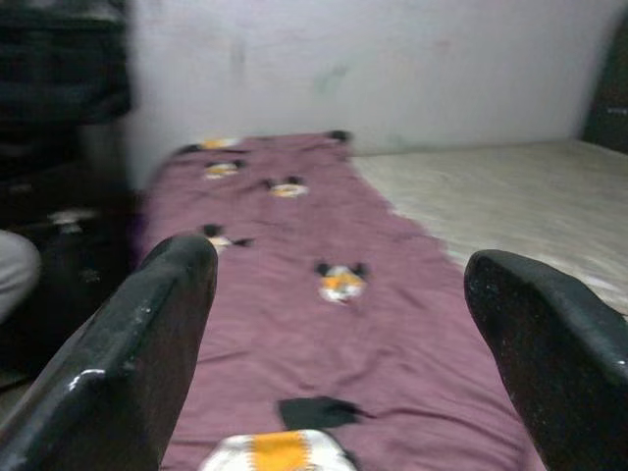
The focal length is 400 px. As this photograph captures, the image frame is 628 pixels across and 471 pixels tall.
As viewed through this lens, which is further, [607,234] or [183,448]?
[607,234]

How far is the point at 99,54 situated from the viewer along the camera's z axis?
867 mm

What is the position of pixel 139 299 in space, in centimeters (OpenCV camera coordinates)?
(-2.9, 1.1, 6.7)

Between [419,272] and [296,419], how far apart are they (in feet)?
1.262

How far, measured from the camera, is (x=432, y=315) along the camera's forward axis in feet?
2.091

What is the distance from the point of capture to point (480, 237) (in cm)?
91.7

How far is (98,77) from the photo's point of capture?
872mm

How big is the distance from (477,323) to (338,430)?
0.415 metres

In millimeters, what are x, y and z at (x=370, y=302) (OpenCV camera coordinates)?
(94, 114, 672)

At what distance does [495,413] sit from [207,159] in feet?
3.338

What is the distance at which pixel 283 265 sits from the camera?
2.560 ft

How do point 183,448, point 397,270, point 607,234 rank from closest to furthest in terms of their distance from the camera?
point 183,448, point 397,270, point 607,234

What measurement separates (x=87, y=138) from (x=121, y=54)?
22.9 centimetres

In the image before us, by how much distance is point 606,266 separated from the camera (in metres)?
0.814

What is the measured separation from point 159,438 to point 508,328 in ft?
0.233

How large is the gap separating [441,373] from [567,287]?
0.507m

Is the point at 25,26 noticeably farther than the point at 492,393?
Yes

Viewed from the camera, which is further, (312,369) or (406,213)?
(406,213)

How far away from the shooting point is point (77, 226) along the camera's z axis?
0.977 metres

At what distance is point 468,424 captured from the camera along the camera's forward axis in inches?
18.23

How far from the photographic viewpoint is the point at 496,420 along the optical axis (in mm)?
469

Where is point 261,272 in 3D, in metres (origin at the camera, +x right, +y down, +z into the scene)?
(-0.102, 0.071, 0.762)

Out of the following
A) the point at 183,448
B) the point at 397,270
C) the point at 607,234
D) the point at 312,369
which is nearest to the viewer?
the point at 183,448
